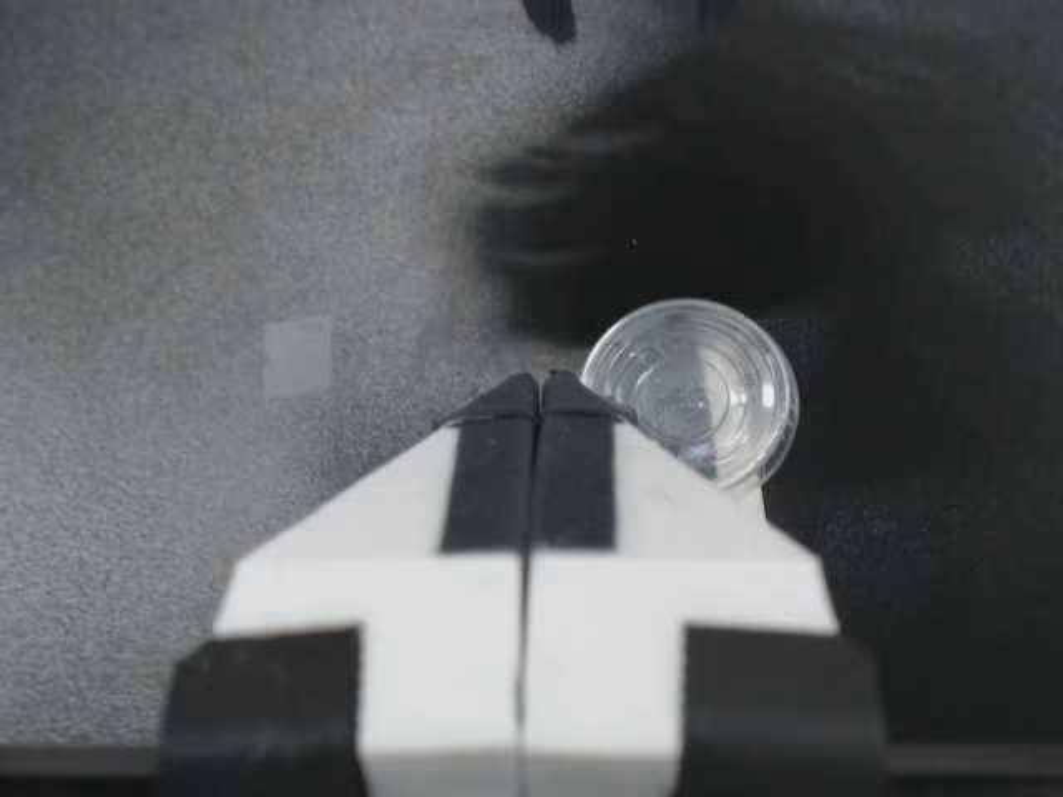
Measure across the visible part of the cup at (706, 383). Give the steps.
Physical span: about 5.0 cm
Edge pixels: (619, 319), (792, 446)
Span in the image = sqrt((792 - 619)^2 + (446 - 319)^2) = 215 px
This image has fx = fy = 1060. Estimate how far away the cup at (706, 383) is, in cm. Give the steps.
Depth = focal length * physical span / span in the image = 1060 * 5.0 / 215 = 24.7 cm
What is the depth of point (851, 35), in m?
0.281
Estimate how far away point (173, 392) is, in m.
0.285
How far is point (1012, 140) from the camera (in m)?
0.263
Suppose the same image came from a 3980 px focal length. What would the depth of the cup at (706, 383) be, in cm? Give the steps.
Depth = focal length * physical span / span in the image = 3980 * 5.0 / 215 = 92.6 cm
